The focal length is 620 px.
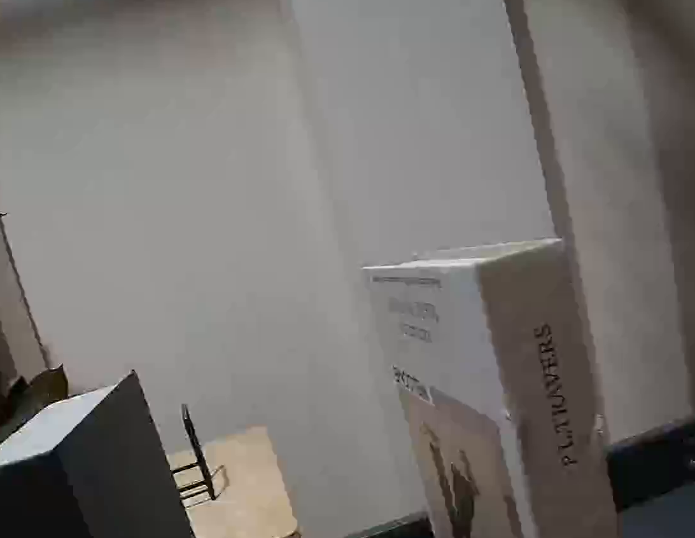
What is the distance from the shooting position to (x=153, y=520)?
0.246 m

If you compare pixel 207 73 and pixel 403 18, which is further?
pixel 207 73

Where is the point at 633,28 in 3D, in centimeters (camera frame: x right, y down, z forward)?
(80.8, -71.4, 177.2)

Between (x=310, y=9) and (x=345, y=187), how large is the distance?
15.55 inches

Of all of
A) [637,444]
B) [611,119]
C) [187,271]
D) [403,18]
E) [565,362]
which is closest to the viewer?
[565,362]

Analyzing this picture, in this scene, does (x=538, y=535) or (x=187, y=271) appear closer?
(x=538, y=535)

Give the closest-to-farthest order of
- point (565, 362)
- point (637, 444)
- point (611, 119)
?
point (565, 362)
point (637, 444)
point (611, 119)

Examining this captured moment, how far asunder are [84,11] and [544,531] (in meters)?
1.686

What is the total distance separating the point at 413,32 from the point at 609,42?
657mm

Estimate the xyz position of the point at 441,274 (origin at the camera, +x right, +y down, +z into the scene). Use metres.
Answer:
(0.031, 0.000, 0.209)

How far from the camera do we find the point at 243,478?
0.994 meters

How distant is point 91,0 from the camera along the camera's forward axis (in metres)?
1.551

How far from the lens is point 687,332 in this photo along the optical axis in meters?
1.793

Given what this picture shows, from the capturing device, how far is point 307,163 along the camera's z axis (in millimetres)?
1613

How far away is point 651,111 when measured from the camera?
177.8 centimetres

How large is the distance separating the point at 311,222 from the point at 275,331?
0.290 m

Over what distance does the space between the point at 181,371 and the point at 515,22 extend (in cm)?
127.6

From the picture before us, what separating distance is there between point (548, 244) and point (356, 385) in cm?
147.5

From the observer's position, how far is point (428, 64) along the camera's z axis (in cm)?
148.7

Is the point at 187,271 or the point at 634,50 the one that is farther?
the point at 634,50

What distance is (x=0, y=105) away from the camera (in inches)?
59.88

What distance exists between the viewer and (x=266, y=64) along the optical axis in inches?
63.12

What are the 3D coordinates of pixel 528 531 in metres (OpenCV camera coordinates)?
(0.060, 0.085, 0.189)
